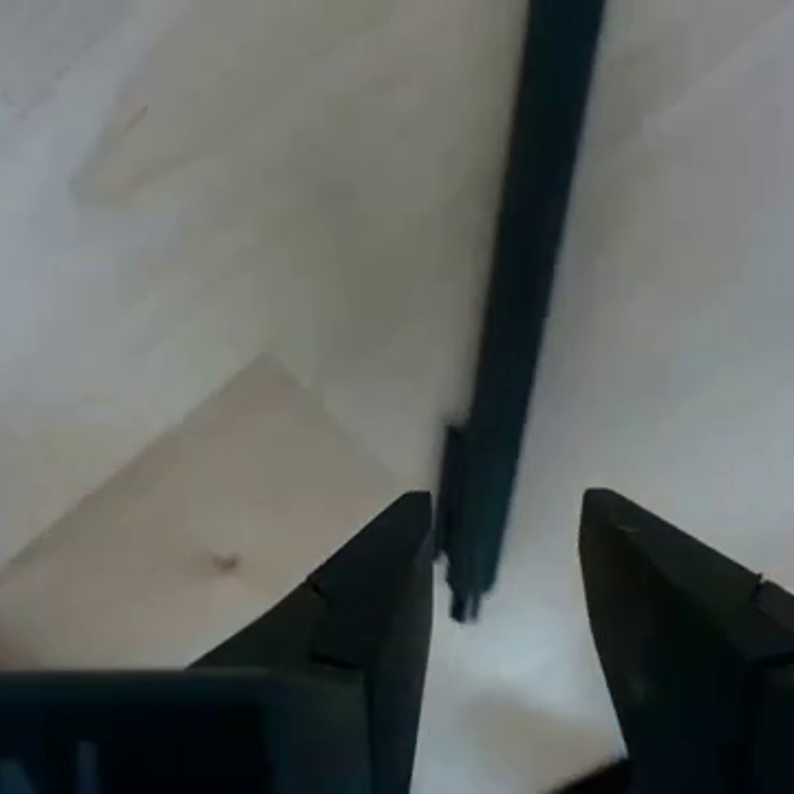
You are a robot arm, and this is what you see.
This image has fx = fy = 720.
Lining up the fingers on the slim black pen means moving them 0 centimetres to the right and 4 centimetres up.
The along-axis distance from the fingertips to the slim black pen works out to 2 centimetres.
